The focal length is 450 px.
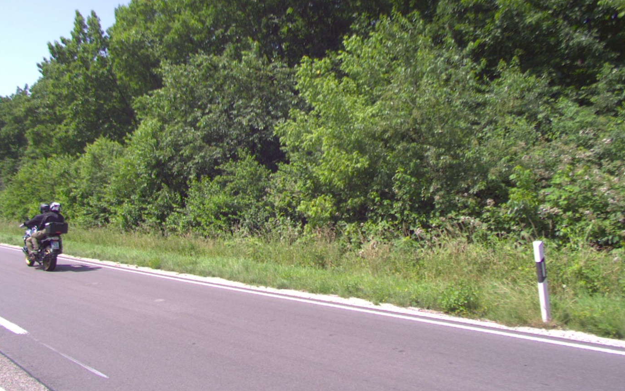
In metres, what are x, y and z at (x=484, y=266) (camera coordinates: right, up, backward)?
(3.13, -1.28, -8.68)

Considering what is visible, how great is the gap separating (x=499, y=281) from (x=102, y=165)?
74.9 feet

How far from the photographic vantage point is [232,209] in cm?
1603

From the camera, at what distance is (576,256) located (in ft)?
25.7

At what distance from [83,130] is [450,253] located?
42086 mm

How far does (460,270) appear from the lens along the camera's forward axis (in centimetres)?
881

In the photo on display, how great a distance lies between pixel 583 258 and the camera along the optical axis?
7.64 meters

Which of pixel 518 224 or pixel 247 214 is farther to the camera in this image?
pixel 247 214

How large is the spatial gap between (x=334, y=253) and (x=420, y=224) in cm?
230

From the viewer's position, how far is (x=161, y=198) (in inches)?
741

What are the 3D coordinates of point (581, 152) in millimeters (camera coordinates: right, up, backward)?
(6207, 948, -11261)

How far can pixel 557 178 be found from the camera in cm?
1032

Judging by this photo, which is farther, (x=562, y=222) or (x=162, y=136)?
(x=162, y=136)

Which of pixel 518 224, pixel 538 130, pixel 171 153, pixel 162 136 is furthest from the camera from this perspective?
pixel 162 136

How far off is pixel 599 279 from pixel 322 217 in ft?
22.4

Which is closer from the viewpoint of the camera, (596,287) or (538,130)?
(596,287)

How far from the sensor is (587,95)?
1770cm

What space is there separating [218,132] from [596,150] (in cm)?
1384

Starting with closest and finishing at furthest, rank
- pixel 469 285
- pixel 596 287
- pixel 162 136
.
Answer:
pixel 596 287, pixel 469 285, pixel 162 136

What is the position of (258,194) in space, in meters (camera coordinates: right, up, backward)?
(-1.94, 0.03, -15.86)

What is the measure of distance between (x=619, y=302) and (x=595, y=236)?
2.45 metres

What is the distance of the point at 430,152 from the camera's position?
11.4 meters

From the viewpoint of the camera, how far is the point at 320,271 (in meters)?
9.89
